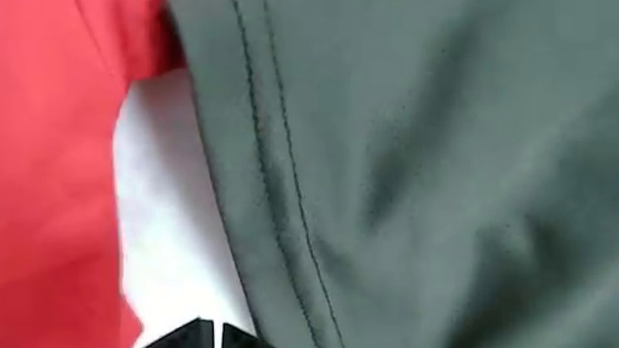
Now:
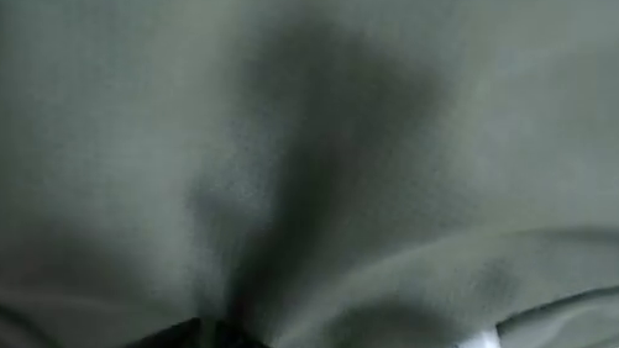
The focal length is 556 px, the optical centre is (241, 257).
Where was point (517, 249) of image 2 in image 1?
out of view
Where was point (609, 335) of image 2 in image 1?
out of view
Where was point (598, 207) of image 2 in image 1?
out of view
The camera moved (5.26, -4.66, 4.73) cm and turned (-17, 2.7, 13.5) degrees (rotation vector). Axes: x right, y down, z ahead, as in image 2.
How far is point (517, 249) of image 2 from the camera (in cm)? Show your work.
Match in image 1: out of view, so can't triangulate
Depth by eye: about 12.0 cm
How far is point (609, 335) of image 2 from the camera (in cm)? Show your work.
Match in image 1: out of view, so can't triangulate
Depth by eye: about 12.6 cm
